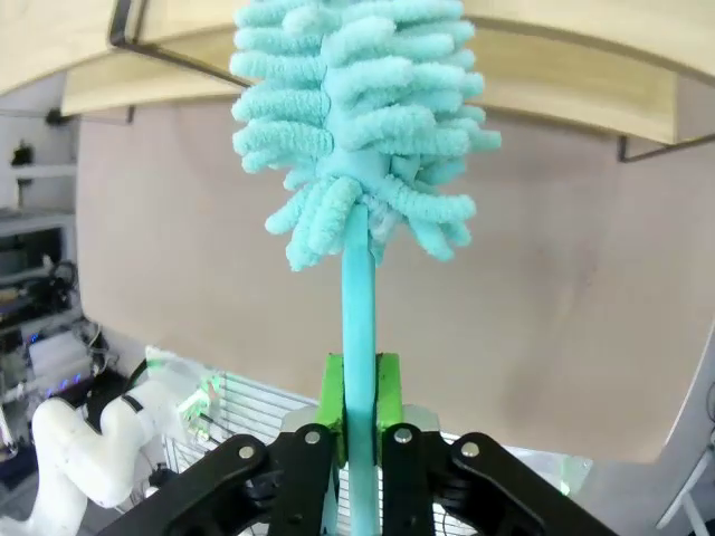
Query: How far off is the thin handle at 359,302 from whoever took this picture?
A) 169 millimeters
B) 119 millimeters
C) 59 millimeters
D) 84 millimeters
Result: B
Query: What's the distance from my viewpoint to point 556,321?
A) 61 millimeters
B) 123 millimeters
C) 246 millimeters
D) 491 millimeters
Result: D
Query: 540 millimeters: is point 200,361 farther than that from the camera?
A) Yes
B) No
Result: A
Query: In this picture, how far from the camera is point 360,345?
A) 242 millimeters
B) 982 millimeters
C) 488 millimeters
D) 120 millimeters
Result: D
